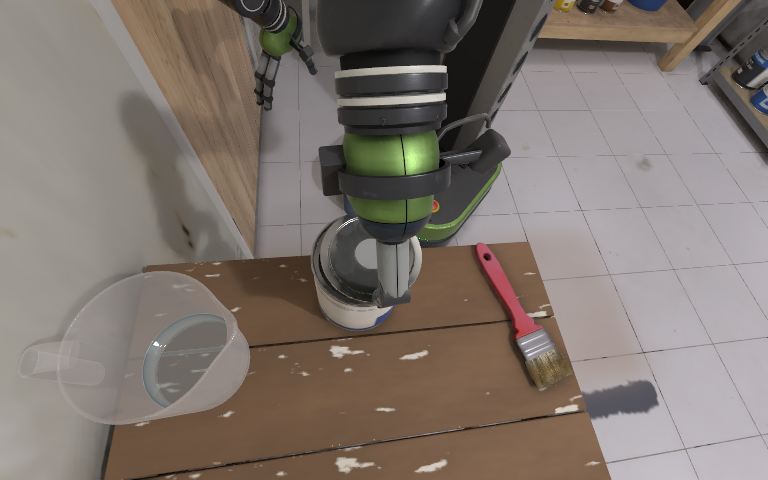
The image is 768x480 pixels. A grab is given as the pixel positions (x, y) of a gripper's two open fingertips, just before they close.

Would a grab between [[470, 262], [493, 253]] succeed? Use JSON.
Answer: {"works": false, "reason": "off_balance"}

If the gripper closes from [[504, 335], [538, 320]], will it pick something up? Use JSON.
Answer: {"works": true}

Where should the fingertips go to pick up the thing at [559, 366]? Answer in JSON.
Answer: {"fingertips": [[499, 313], [523, 303]]}

